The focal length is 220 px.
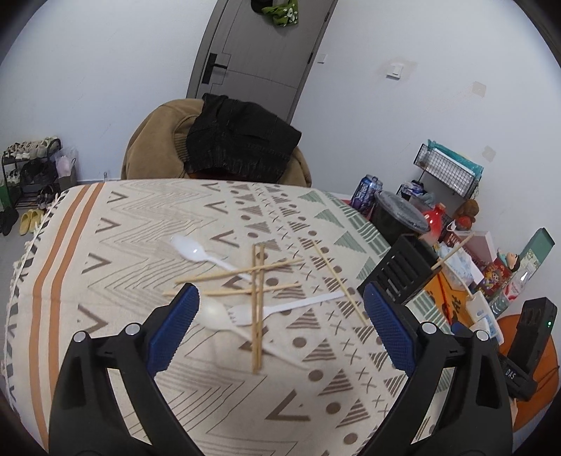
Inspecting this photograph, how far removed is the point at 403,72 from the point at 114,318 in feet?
4.522

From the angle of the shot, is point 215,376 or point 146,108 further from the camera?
point 146,108

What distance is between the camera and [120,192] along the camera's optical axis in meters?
0.328

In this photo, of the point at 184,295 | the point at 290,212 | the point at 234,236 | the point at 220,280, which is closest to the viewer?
the point at 184,295

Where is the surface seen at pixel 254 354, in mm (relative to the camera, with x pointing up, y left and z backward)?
(-141, 29, -203)

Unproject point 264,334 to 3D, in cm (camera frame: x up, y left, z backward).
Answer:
(-12.8, 1.8, -22.7)

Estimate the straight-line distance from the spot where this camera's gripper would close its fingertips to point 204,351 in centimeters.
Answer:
13.6

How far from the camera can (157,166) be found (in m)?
0.421

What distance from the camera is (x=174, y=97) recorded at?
1.188 m

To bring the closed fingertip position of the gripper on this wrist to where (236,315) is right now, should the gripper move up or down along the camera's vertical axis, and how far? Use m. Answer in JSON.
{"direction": "down", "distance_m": 0.072}

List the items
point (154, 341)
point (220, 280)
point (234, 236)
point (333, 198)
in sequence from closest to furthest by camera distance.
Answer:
point (154, 341) → point (220, 280) → point (234, 236) → point (333, 198)

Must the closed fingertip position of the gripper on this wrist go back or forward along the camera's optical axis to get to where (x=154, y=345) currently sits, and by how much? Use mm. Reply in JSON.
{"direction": "back", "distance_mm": 72}

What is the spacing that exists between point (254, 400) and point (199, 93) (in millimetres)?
1653

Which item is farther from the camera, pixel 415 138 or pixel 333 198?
pixel 415 138

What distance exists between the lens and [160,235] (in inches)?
11.21

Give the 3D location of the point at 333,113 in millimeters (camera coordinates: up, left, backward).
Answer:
(745, -359, -1279)

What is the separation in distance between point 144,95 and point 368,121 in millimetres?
1468

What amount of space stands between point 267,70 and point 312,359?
1.746m

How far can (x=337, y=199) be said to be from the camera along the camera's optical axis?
57.3 cm

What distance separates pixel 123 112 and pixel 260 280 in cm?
157.9

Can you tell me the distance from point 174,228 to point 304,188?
1.252 feet

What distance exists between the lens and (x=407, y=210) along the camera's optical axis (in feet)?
1.498

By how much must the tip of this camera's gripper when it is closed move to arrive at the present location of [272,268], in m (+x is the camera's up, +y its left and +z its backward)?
(-0.030, 0.011, -0.183)

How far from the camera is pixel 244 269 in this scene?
29.0cm

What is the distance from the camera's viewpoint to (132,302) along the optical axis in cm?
19.1

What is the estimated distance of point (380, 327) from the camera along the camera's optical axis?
0.087 m

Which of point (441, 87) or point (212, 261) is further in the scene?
point (441, 87)
